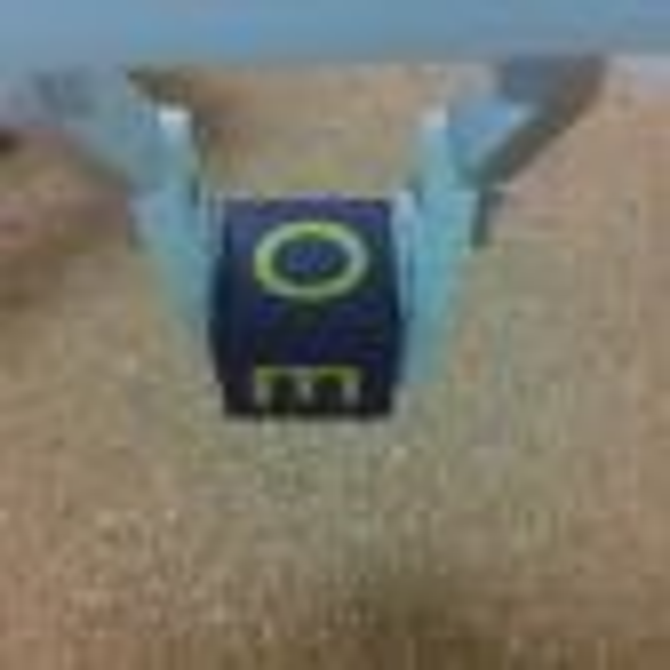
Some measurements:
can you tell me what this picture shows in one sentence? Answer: a pale gripper is holding a dark navy block with a yellow o and e on it above a speckled brown, cork-like surface.
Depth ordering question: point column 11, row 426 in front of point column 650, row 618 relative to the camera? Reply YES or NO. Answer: NO
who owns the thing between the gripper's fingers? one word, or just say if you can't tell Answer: unknown
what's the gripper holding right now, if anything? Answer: a dark block with yellow letters
